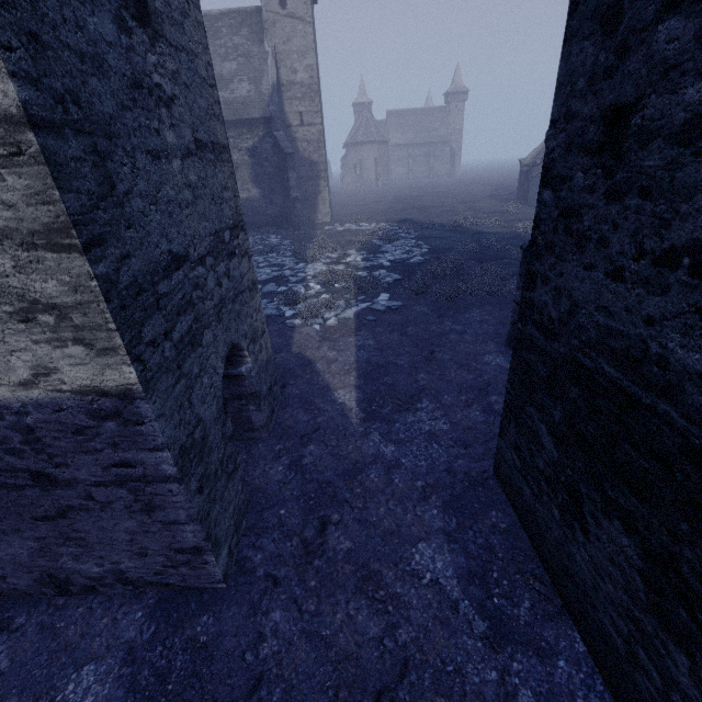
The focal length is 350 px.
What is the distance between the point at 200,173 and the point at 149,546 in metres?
3.78

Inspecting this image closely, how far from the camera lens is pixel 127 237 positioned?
2445 millimetres

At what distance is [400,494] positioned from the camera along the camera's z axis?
4590 mm

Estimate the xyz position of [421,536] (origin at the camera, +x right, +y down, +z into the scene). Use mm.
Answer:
(816, 2146, 4051)

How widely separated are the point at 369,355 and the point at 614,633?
589cm

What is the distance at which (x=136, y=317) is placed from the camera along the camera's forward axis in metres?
2.48

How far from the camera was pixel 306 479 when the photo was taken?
4910 mm

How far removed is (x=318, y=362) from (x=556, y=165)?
5795 mm

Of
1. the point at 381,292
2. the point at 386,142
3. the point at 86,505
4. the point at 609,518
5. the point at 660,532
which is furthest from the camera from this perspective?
the point at 386,142

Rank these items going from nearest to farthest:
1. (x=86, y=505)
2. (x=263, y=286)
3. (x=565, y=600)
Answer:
1. (x=86, y=505)
2. (x=565, y=600)
3. (x=263, y=286)

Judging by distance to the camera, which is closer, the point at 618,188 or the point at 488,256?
the point at 618,188

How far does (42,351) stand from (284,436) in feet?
12.5

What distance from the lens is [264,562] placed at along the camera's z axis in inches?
154

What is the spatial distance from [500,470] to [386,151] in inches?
2712

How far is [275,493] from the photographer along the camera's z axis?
4.75 meters

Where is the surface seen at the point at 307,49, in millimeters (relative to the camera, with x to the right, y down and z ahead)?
(-2810, -19529, 22766)

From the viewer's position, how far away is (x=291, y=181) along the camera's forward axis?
23.1 meters

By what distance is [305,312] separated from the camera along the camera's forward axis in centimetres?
974

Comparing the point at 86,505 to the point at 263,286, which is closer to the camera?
the point at 86,505

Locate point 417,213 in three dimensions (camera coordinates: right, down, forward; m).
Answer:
(5.38, -11.15, 28.44)

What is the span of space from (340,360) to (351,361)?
0.85 ft

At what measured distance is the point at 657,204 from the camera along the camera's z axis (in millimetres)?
1970
